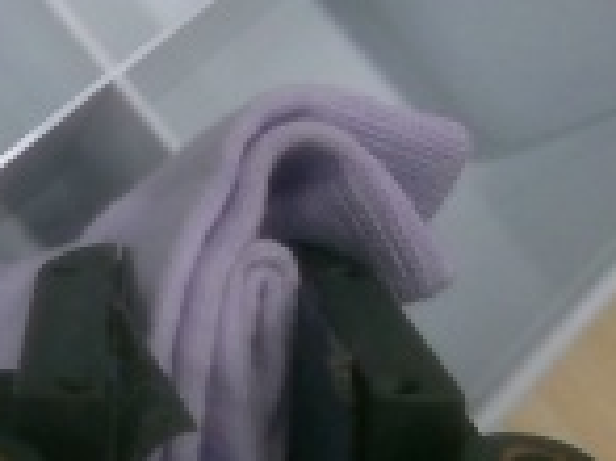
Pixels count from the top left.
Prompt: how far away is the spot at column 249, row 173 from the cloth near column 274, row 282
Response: 11 millimeters.

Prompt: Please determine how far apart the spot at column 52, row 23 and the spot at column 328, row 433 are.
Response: 75 millimeters.

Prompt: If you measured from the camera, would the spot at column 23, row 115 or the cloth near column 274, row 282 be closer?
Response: The cloth near column 274, row 282.

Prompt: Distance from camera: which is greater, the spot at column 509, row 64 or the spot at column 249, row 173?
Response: The spot at column 509, row 64.

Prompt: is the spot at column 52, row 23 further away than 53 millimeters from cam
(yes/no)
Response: Yes.

